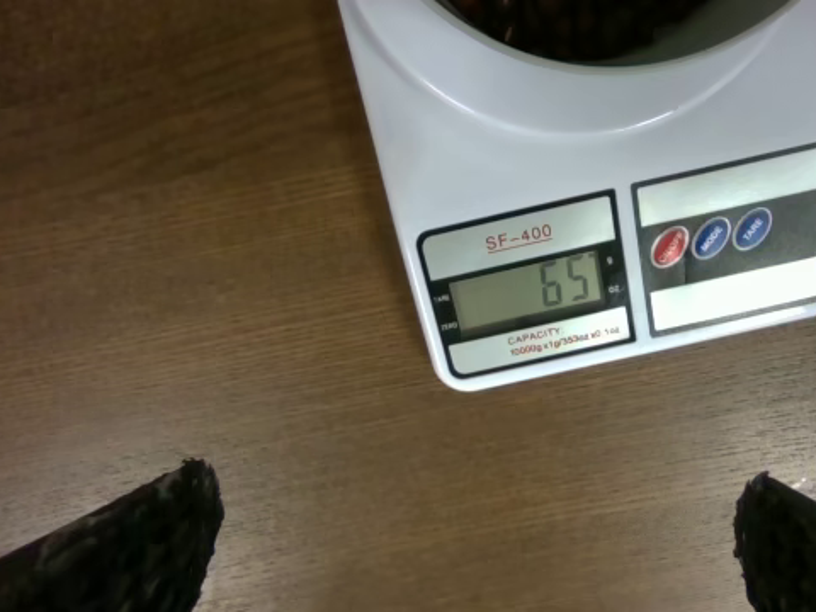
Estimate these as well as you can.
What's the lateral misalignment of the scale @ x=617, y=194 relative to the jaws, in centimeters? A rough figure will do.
Approximately 4 centimeters right.

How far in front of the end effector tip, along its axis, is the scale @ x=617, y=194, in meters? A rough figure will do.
Close to 0.11 meters.

